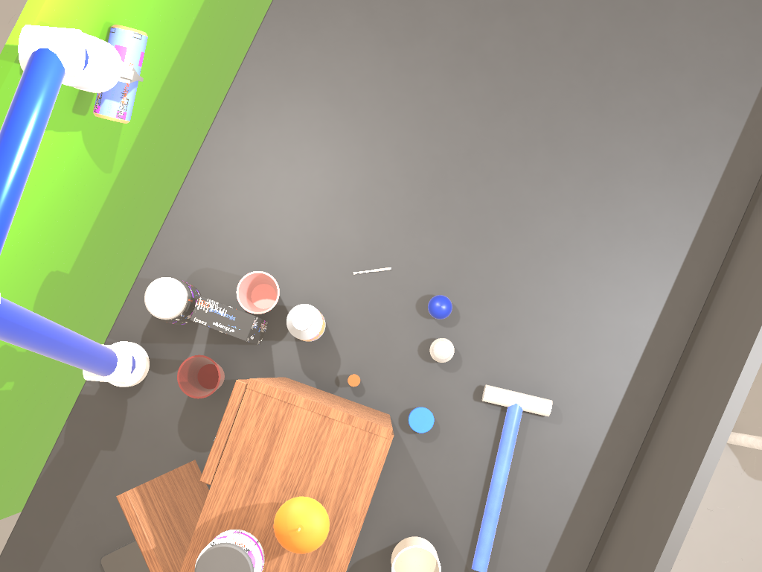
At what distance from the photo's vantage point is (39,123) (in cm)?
113.1

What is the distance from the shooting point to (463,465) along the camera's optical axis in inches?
66.25

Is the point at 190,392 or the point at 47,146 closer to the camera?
the point at 47,146

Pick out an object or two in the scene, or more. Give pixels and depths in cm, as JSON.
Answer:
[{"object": "box", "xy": [228, 320], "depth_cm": 152.3}, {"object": "hammer", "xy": [503, 462], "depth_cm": 165.8}]

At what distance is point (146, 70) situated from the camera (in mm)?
1748

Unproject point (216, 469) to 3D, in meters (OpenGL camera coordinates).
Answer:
(-0.196, -0.219, -1.238)

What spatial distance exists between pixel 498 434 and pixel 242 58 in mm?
1083

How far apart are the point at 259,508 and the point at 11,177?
18.48 inches

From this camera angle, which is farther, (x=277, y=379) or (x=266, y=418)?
(x=277, y=379)

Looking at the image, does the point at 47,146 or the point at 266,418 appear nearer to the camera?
the point at 266,418

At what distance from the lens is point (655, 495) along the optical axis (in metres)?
1.543

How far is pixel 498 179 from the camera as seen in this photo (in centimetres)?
172.2

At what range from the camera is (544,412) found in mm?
1666

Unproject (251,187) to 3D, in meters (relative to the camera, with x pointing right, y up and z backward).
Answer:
(-0.215, 0.164, -1.721)

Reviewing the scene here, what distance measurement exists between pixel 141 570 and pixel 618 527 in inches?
30.13

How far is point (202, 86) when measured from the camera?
6.885ft

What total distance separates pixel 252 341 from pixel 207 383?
5.88 inches

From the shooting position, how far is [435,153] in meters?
1.726
